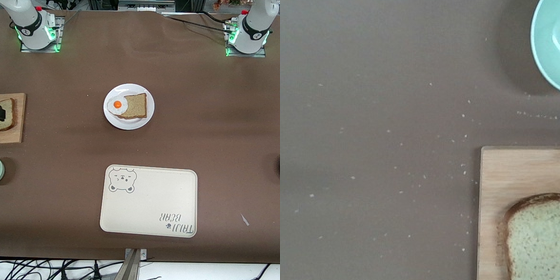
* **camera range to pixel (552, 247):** 0.42 meters
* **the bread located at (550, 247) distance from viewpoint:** 0.42 meters
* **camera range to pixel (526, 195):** 0.42 meters
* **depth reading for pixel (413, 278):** 0.48 meters
